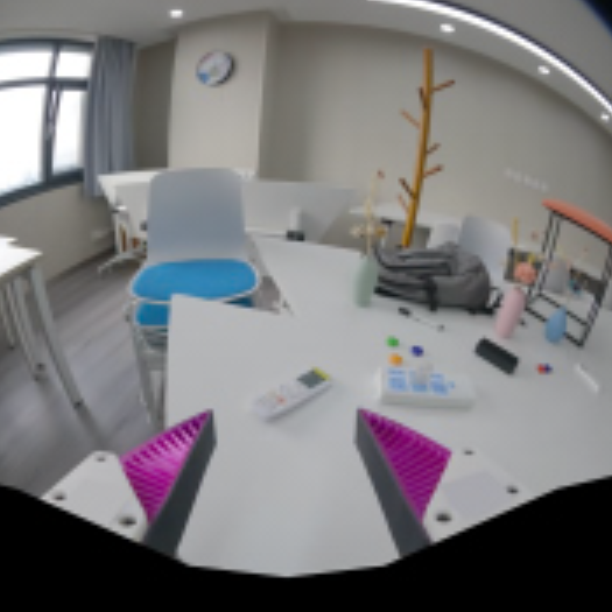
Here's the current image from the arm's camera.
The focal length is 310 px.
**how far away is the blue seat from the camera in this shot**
1.23 metres.

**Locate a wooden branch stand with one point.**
(424,148)

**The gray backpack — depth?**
0.94 metres.

